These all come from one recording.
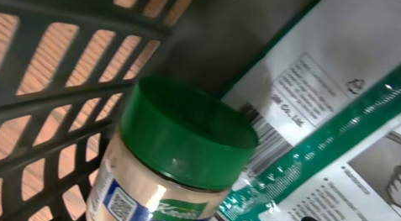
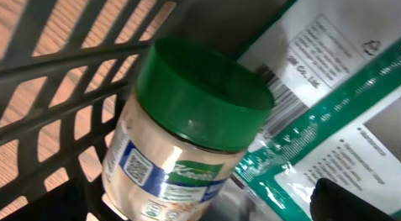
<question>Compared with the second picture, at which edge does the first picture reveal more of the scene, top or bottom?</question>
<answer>top</answer>
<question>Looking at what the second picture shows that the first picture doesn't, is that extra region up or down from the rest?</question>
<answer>down</answer>
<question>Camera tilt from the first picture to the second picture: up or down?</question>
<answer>down</answer>
